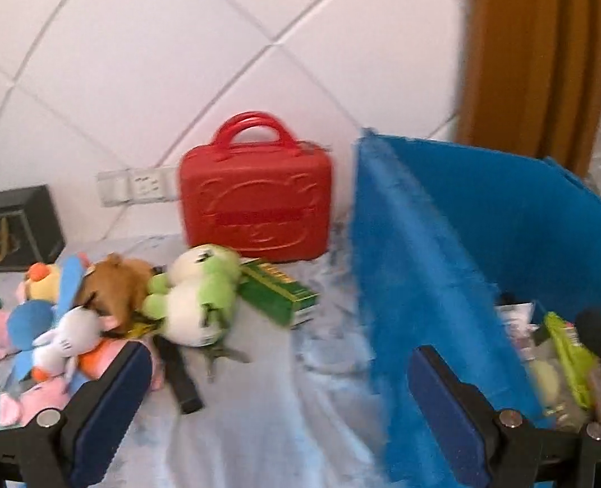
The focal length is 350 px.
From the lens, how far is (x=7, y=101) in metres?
0.526

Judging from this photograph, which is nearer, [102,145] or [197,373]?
[197,373]

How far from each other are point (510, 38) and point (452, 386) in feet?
2.580

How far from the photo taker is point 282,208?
2.094ft

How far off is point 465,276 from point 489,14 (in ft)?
2.137

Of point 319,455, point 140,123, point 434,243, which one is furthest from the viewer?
point 140,123

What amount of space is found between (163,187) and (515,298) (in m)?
0.808

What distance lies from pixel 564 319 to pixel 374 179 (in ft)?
1.416

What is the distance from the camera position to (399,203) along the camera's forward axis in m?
0.340

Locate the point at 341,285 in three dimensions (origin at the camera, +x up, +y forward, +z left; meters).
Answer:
(-0.079, 0.657, -0.079)

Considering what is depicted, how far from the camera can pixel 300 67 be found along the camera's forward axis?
25.75 inches

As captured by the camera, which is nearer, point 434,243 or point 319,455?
point 434,243

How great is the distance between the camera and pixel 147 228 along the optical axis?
2.569ft

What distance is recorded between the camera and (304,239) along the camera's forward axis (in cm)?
68.2

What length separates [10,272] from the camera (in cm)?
63.1

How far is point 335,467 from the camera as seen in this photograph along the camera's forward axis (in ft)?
1.215

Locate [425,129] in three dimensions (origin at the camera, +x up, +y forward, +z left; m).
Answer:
(0.281, 0.782, -0.311)

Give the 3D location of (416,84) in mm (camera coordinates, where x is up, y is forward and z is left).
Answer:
(370, 712, -275)

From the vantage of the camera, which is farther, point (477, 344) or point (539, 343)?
point (539, 343)

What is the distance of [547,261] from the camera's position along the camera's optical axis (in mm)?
531

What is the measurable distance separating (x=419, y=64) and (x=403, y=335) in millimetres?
651

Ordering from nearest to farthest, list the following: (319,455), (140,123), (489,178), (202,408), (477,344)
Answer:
(477,344)
(319,455)
(202,408)
(489,178)
(140,123)

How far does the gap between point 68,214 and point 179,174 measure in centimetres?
37.7
